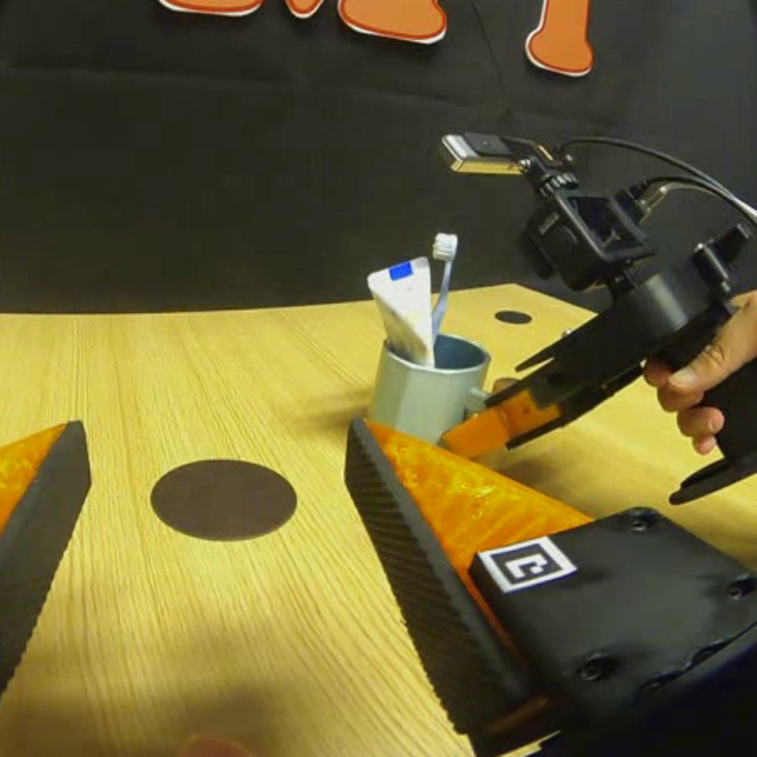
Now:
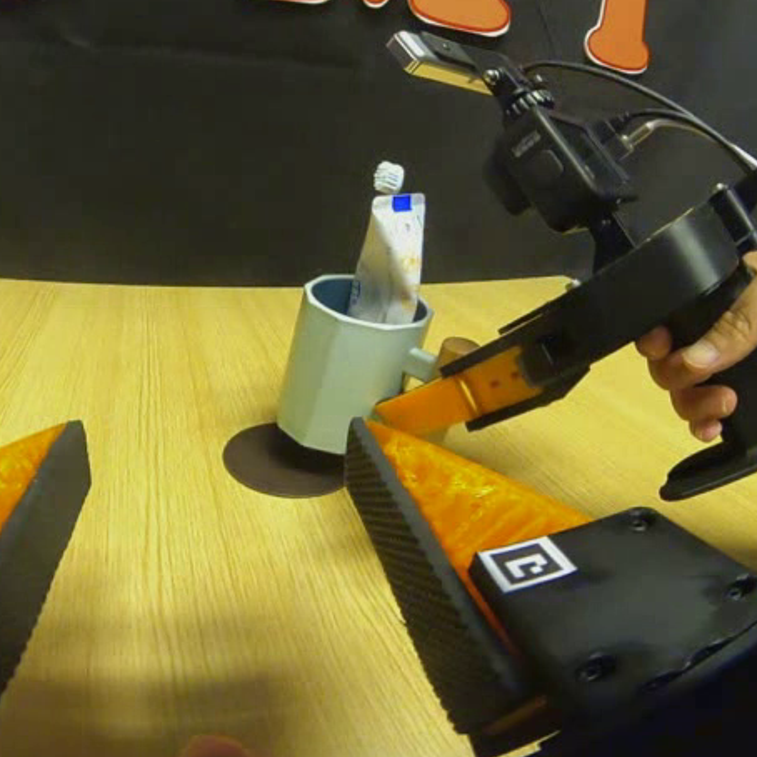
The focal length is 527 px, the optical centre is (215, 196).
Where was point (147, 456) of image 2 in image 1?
hidden
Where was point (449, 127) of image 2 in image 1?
[388, 140]
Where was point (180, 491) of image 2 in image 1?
[109, 538]
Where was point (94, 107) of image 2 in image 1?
[11, 131]
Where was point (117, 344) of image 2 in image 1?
[45, 379]
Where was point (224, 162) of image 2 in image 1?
[149, 184]
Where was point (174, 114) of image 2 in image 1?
[94, 135]
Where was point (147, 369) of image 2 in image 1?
[75, 406]
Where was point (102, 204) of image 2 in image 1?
[25, 232]
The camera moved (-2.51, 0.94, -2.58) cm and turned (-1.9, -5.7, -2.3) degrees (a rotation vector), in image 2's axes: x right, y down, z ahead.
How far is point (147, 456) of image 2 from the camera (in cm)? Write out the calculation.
Same point in image 1: hidden, so can't triangulate
Depth by eye ≈ 32.6 cm
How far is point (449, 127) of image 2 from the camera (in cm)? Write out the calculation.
Same point in image 1: (388, 140)
Lens distortion: too large to triangulate
Depth by eye ≈ 66.3 cm
